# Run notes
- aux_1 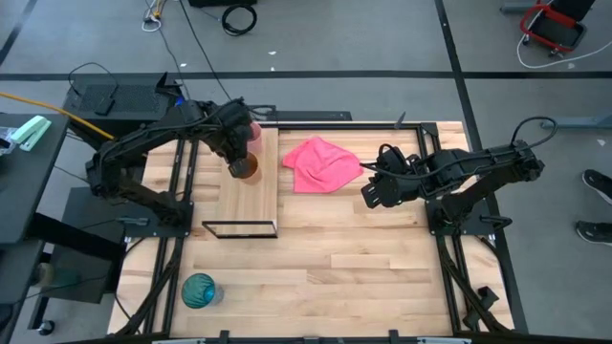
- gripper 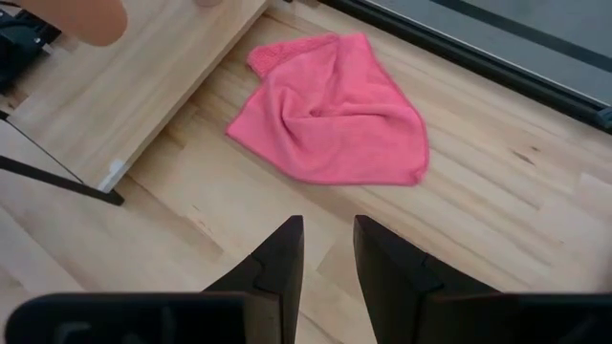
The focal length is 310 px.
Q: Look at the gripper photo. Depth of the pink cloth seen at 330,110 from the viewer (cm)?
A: 41.3
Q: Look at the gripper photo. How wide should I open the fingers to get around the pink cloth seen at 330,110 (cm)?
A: 23.4
